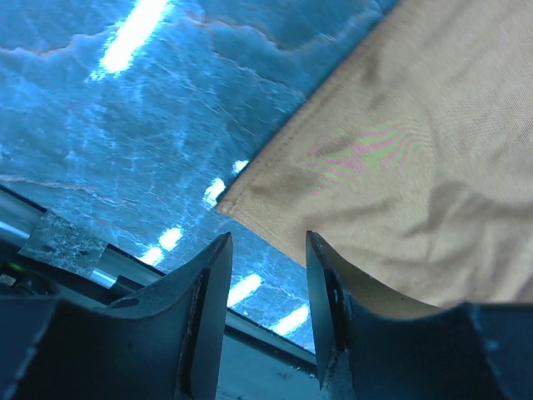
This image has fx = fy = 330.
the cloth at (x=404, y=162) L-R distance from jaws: Right: 7 cm
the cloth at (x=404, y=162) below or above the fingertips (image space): Above
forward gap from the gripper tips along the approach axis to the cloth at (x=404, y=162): 4 cm
